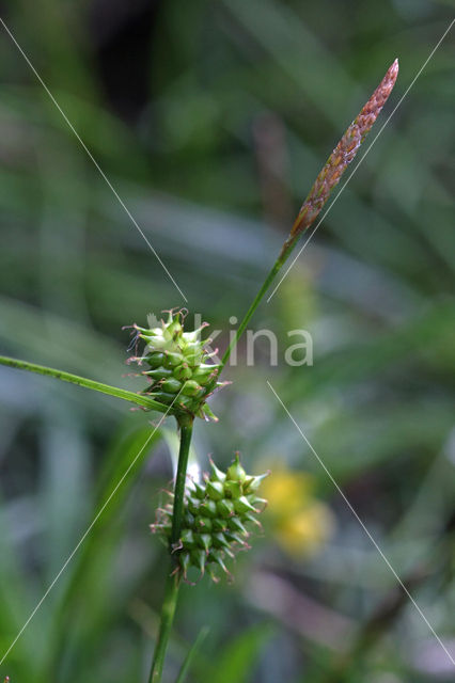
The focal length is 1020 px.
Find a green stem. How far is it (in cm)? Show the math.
Position in the image: (259, 298)
Edge pixels: (218, 376), (294, 238)
Span in pixels = sqrt((294 - 218)**2 + (376 - 238)**2) = 158 px
Real span ~ 1.3 cm
Distance = focal length * real span / span in pixels = 1020 * 1.3 / 158 = 8.4 cm
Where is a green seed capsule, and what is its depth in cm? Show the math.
Position in the image: (212, 520)
Edge pixels: (178, 566), (246, 475)
Span in pixels = sqrt((246 - 178)**2 + (566 - 475)**2) = 114 px
Real span ~ 1.0 cm
Distance = focal length * real span / span in pixels = 1020 * 1.0 / 114 = 8.9 cm
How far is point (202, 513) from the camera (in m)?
0.09
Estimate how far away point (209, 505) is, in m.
0.09
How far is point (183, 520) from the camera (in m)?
0.09
